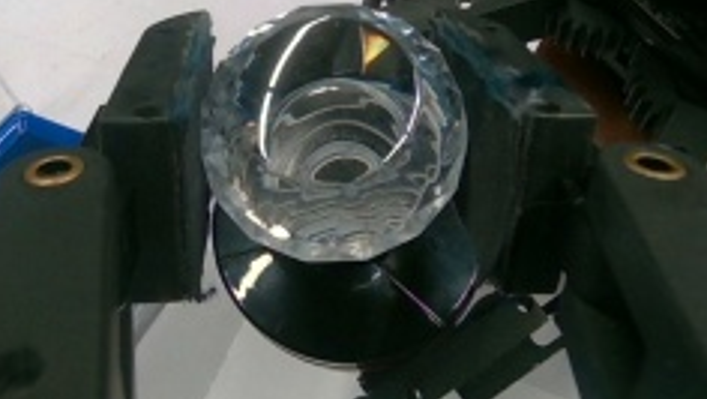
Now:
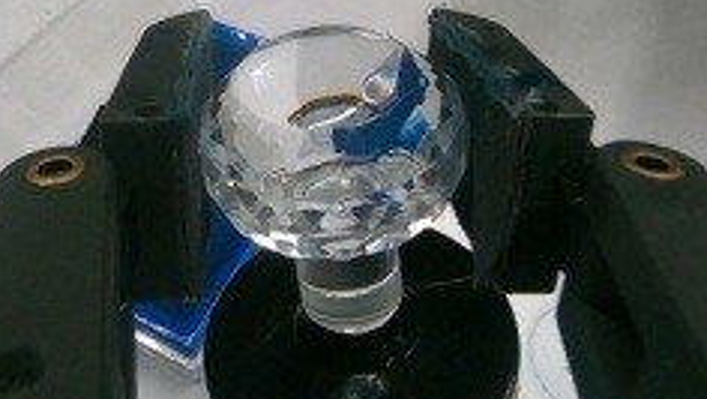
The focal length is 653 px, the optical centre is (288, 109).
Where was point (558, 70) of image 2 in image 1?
hidden
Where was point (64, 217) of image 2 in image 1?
on the gripper
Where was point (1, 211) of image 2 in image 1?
on the gripper
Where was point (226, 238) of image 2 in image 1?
out of view
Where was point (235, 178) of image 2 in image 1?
moved
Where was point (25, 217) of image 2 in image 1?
on the gripper
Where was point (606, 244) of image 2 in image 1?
on the gripper
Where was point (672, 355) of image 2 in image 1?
on the gripper
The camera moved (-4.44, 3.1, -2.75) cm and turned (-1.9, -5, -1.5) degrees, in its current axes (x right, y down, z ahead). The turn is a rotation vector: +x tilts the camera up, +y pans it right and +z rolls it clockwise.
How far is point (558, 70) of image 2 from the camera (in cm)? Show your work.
Match in image 1: hidden, so can't triangulate
Depth by eye ≈ 29.3 cm
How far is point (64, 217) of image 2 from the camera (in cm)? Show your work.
Match in image 1: it moves with the camera, so can't triangulate
Depth by eye ≈ 7.0 cm
